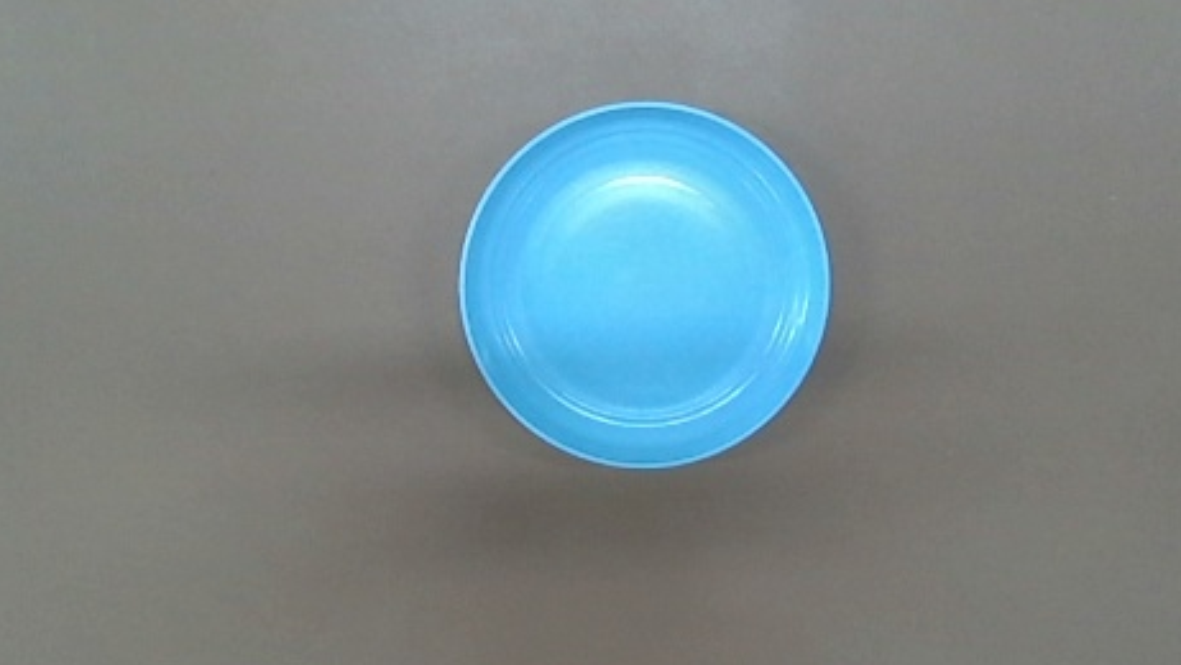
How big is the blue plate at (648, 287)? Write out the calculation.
Physical size ≈ 19.6 cm
Opposite edges: (461, 285), (829, 285)
Apparent size = 829 - 461 = 368 px
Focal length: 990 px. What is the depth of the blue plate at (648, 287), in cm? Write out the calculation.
Depth = focal length × physical size / apparent size = 990 × 19.6 / 368 = 52.7 cm
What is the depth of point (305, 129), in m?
0.539
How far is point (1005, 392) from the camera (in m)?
0.559
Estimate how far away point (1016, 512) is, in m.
0.572
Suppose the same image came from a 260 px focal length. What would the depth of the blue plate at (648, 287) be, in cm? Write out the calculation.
Depth = focal length × physical size / apparent size = 260 × 19.6 / 368 = 13.8 cm
